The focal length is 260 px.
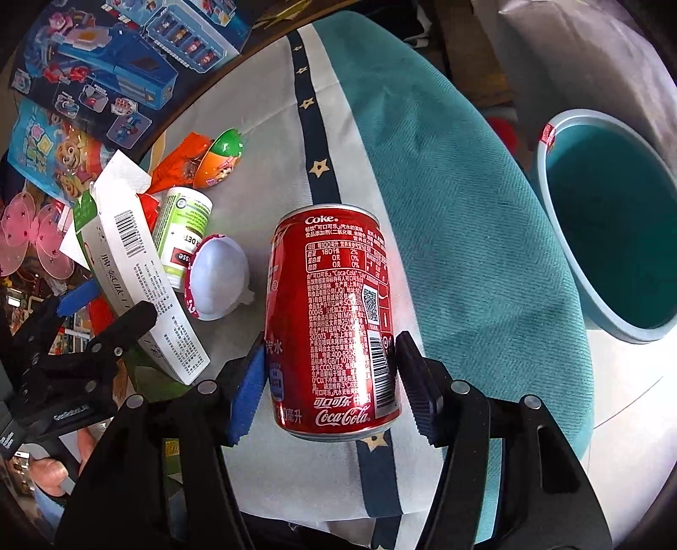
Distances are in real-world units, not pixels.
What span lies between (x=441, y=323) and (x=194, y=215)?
0.688ft

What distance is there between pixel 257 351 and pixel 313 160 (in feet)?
0.470

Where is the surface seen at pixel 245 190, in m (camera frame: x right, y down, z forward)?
(-0.078, -0.072, 0.210)

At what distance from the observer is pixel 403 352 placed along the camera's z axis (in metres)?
0.094

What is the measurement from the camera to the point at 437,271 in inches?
4.92

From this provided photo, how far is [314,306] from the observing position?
9.1 centimetres

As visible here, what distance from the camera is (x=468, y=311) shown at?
0.372 ft

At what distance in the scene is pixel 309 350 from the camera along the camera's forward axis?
0.087 metres

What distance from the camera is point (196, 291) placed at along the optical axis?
6.14 inches

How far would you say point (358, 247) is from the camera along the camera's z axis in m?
0.101

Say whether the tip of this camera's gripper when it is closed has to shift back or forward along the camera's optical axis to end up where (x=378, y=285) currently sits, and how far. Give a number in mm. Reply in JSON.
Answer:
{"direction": "back", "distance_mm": 29}

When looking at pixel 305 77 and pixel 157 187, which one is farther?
pixel 305 77

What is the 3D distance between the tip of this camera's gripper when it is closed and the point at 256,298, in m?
0.072

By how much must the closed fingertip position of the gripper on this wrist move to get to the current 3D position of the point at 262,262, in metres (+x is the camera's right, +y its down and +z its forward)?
(-0.052, -0.044, 0.049)

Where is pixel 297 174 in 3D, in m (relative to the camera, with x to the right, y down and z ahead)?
(-0.028, -0.074, 0.186)

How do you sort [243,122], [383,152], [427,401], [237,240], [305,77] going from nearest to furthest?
[427,401]
[383,152]
[237,240]
[305,77]
[243,122]

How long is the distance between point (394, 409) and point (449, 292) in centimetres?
6.3

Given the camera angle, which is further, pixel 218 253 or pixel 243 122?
pixel 243 122

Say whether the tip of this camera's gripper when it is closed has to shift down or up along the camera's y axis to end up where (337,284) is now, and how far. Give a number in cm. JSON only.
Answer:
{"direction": "up", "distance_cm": 3.2}

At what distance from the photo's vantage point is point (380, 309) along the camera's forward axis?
97 mm

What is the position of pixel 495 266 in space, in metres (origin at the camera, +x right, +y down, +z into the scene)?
(0.079, -0.003, 0.111)

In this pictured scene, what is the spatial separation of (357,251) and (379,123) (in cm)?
12.1

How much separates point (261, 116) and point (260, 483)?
0.335 meters

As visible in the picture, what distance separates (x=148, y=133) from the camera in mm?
427

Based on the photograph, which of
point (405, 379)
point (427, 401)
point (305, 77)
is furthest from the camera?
point (305, 77)

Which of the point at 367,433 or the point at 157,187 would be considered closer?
the point at 367,433
